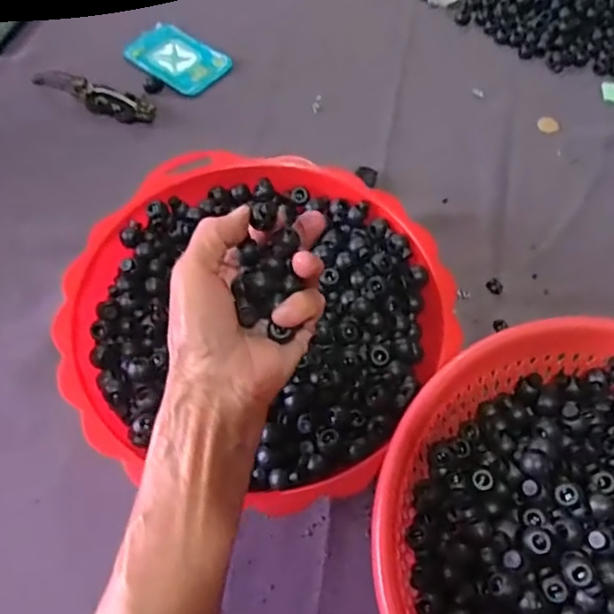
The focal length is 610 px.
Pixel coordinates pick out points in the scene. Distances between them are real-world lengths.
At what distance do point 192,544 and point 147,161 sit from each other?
364mm

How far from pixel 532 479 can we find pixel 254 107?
0.407 m

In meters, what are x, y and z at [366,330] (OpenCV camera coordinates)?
(0.040, 0.016, 0.406)

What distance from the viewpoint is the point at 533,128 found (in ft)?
1.867

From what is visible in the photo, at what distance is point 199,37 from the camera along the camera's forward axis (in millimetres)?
625

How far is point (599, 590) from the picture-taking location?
1.016 ft

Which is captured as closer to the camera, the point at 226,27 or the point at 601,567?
the point at 601,567

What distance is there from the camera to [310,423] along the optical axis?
358mm

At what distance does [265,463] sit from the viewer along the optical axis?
0.348 m

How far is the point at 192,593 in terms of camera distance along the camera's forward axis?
0.267 meters

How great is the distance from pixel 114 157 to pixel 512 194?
0.352 m

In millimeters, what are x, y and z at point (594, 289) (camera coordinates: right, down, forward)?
(231, -14, 486)

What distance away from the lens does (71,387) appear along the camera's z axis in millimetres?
355

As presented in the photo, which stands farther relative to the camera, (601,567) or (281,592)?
(281,592)

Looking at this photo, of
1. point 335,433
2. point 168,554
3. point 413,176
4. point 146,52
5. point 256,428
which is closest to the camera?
point 168,554

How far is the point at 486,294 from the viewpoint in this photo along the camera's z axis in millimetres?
480

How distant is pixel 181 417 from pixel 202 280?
70 millimetres

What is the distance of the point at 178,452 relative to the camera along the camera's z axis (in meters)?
0.292

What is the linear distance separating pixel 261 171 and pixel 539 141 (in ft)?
0.916

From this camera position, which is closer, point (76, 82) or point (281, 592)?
point (281, 592)

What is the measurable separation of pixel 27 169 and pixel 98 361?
235 mm

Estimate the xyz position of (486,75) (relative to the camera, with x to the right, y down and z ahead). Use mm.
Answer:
(178, -229, 603)

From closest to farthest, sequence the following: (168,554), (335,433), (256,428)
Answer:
(168,554)
(256,428)
(335,433)
